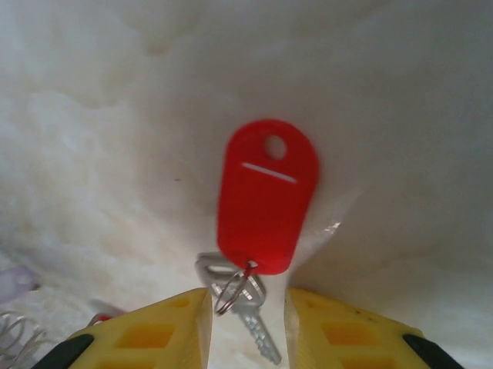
Q1. Tell me where the red plastic tag is, measured from the fingertips: x, y, z in cm, camera axes x right, y down, z forward.
A1. 0.4, -3.5, -2.1

Q2. Compute the offset of the silver key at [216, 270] from the fingertips (where they meet when closed) in the camera frame, x right, y down, z forward, in cm.
A2. -1.1, -0.6, 1.2

